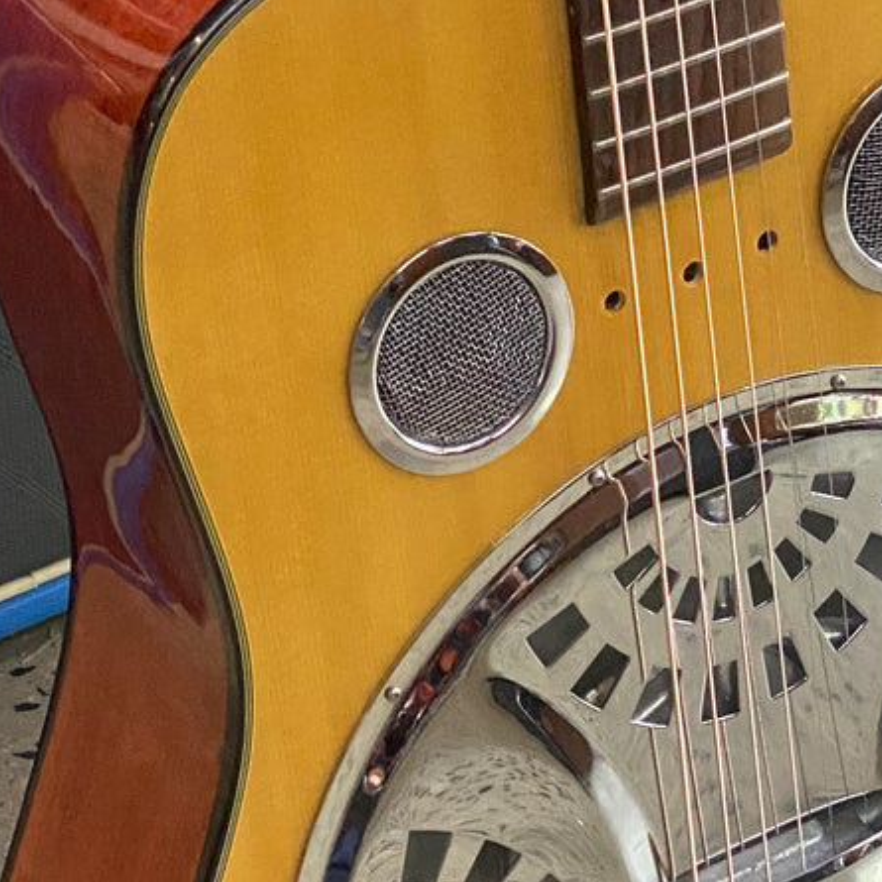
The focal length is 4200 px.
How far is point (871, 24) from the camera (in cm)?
105.4
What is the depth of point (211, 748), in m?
1.05
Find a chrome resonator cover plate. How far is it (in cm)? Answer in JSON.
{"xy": [728, 865], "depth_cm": 113.0}
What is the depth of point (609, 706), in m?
1.09
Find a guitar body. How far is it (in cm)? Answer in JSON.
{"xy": [312, 573], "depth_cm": 102.7}
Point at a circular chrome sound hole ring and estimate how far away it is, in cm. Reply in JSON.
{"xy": [502, 381], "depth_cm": 103.0}
